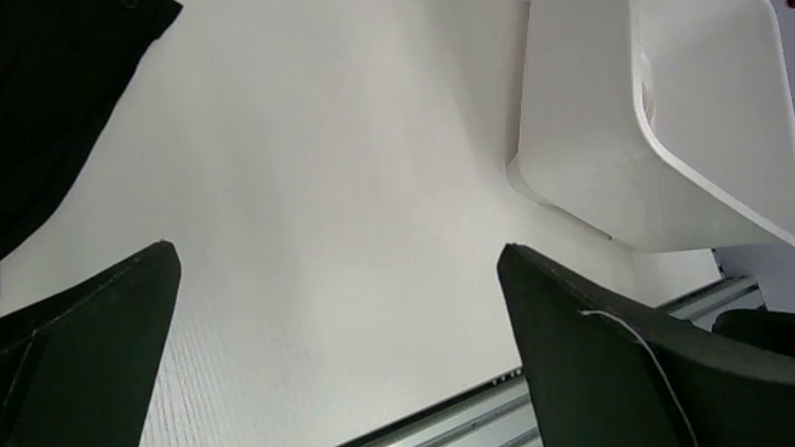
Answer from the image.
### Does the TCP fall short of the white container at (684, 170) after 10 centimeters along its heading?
yep

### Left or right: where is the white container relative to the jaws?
right

